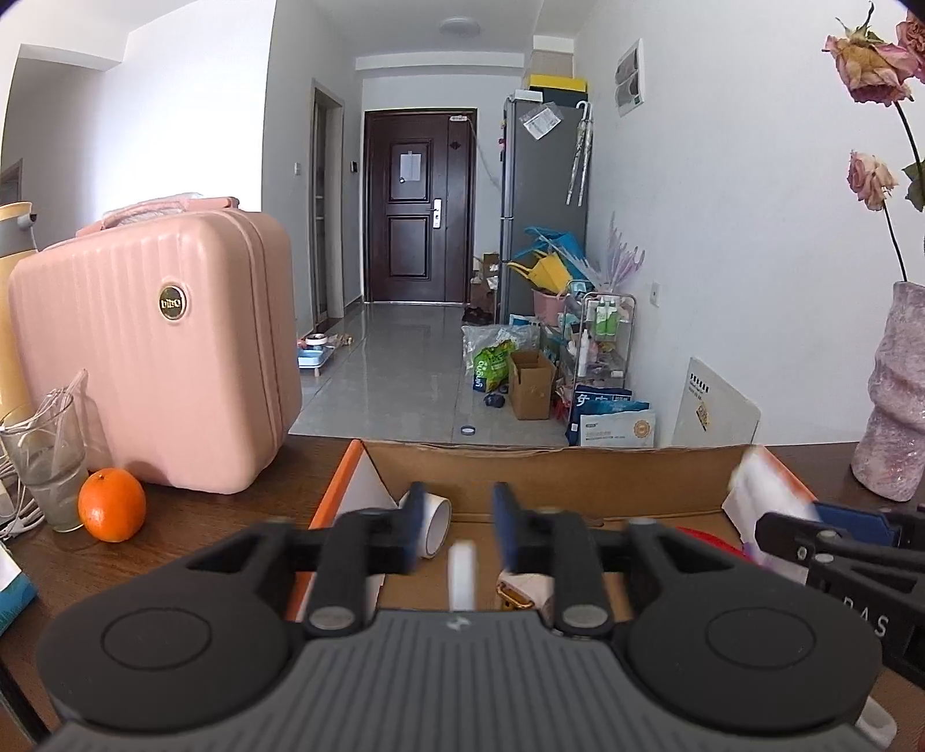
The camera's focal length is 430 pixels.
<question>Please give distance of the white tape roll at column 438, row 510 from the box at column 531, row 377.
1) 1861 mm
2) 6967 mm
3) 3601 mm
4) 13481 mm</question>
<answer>1</answer>
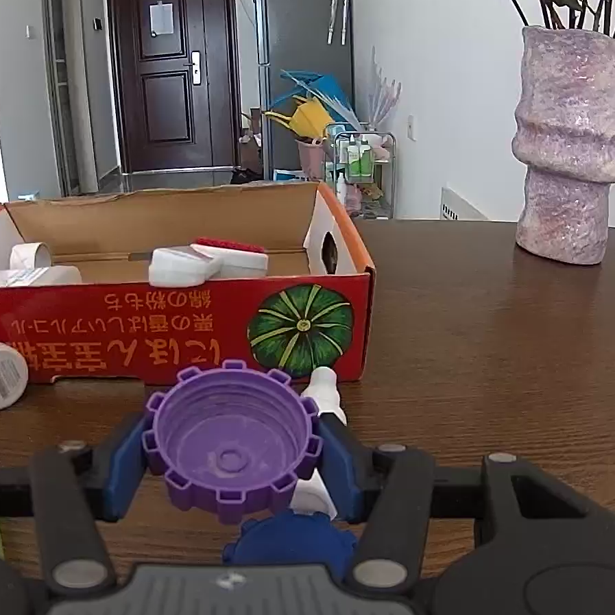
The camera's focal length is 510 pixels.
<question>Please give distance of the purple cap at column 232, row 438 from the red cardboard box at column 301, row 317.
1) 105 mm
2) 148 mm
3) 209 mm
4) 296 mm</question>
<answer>2</answer>
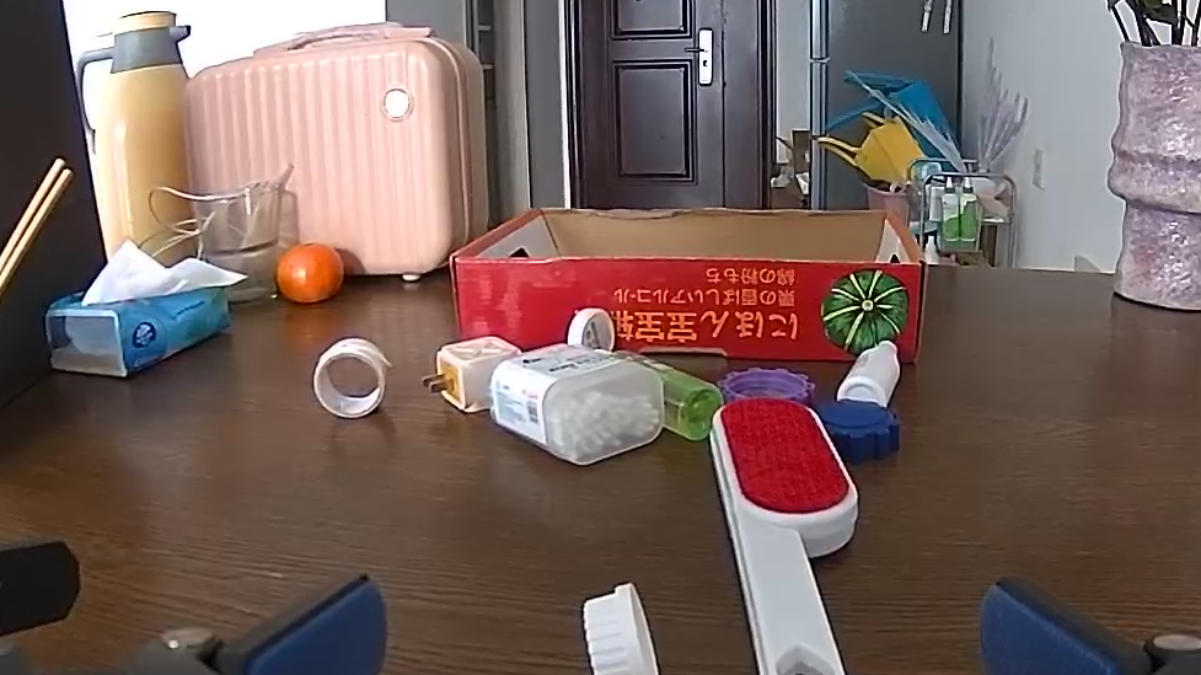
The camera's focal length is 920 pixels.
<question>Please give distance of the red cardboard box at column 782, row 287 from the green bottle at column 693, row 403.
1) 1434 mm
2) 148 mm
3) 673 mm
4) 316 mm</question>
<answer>2</answer>
